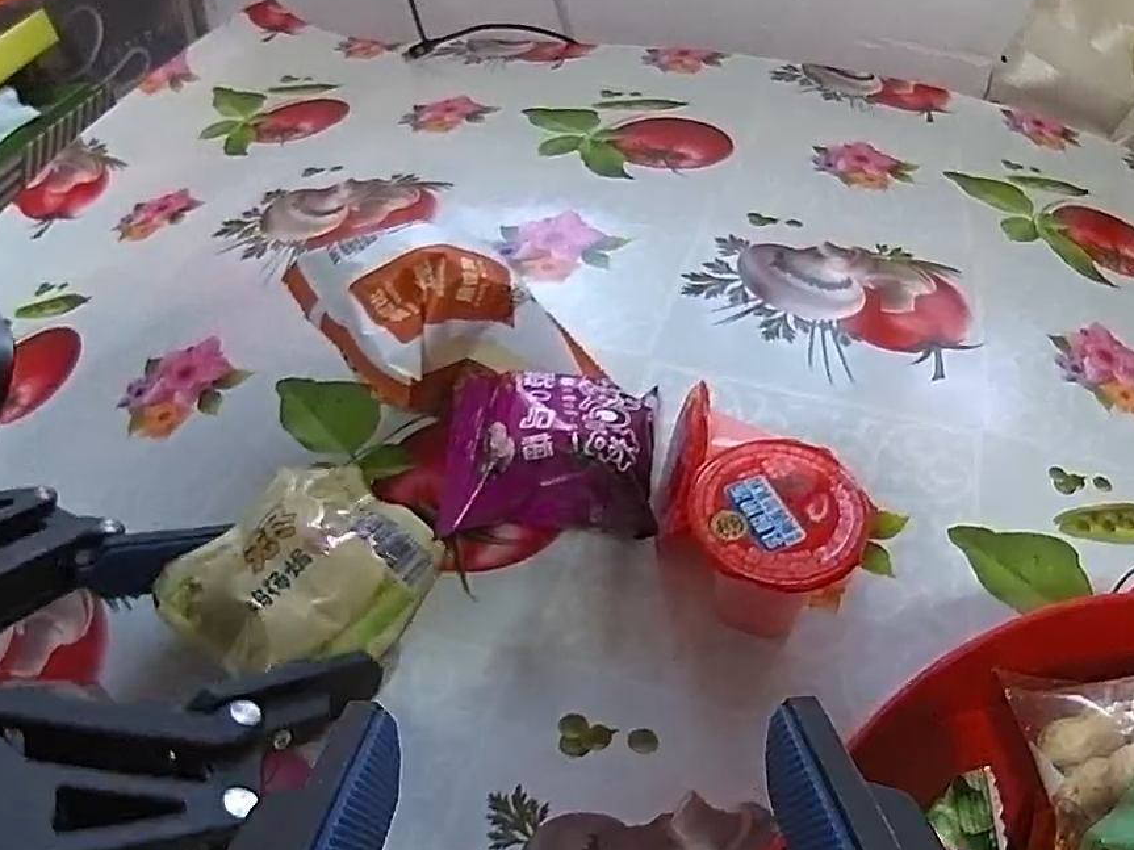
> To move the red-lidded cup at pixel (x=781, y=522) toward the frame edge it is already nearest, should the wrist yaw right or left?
left
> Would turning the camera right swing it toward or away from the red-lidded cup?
toward
